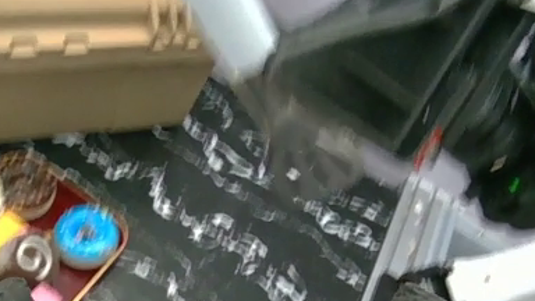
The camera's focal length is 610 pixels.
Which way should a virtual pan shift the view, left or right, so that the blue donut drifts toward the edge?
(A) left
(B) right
B
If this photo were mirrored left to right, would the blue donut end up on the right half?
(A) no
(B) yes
B
